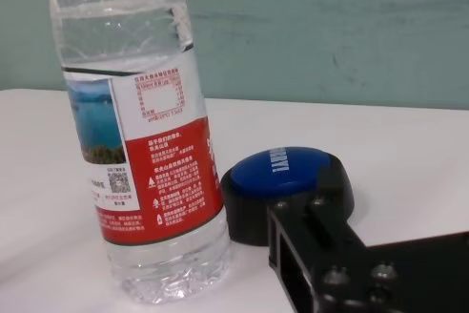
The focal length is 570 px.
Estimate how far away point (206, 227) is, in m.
0.296
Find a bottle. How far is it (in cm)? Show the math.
Position in the image: (119, 16)
Edges: (68, 86), (194, 61)
Apparent size = sqrt((194 - 68)**2 + (86 - 61)**2) = 128 px
Real size ~ 5.9 cm
Distance from the camera = focal length * real size / apparent size = 570 * 5.9 / 128 = 26.3 cm
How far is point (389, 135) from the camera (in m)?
0.497
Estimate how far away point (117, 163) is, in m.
0.274
